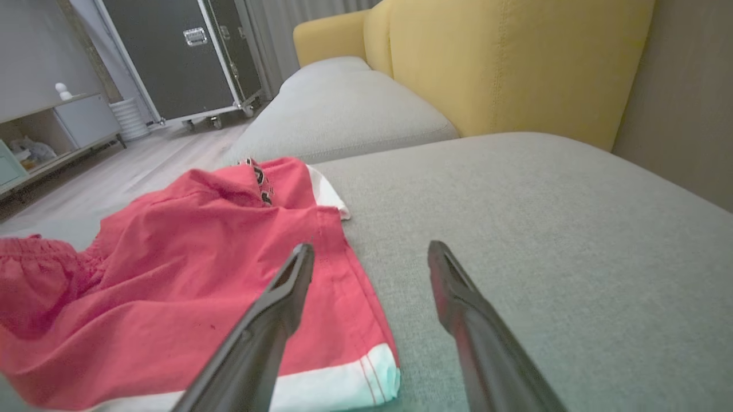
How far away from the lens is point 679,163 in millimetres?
486

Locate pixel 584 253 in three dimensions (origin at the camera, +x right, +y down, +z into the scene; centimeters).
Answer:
(15.6, 1.7, 20.0)

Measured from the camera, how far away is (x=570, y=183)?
278mm

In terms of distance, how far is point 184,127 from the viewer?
2.743 m

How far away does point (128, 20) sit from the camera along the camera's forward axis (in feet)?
6.301

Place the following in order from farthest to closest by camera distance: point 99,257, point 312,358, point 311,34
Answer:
point 311,34, point 99,257, point 312,358

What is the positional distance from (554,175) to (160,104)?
9.502 feet

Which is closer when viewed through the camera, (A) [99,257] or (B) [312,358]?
(B) [312,358]

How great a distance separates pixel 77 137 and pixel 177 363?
2.854 metres

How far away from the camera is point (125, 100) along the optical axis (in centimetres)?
254.4

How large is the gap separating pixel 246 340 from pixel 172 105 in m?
2.905

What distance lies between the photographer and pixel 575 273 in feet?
0.614

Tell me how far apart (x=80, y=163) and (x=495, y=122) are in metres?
3.267

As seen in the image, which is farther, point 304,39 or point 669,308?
point 304,39

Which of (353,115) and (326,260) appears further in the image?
(353,115)

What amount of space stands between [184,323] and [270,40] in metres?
3.625

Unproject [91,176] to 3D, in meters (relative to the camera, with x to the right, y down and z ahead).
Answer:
(-1.945, -0.374, 1.924)

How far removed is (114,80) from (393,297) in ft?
12.342

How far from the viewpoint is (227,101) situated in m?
2.309

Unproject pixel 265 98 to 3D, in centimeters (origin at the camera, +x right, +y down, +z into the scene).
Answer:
(-117.7, -151.3, 324.5)

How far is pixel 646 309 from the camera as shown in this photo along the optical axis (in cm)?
16.1

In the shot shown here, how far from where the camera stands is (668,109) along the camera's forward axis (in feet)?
1.585

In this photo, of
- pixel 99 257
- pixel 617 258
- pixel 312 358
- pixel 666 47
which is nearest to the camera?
pixel 312 358
